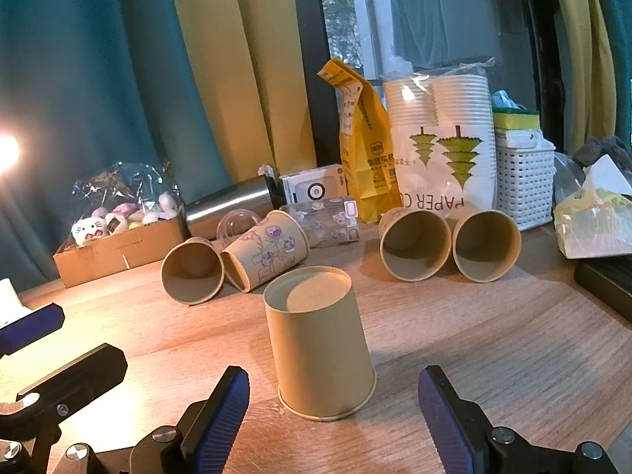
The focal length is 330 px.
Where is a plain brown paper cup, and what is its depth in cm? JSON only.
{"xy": [322, 357], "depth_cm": 17.5}
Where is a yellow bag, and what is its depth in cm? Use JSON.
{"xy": [365, 131], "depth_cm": 44.8}
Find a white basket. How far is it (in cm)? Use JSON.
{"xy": [523, 171], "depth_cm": 33.9}
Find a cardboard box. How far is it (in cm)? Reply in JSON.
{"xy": [143, 245], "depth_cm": 46.4}
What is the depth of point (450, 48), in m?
1.075
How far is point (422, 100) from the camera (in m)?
0.342
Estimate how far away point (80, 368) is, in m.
0.093
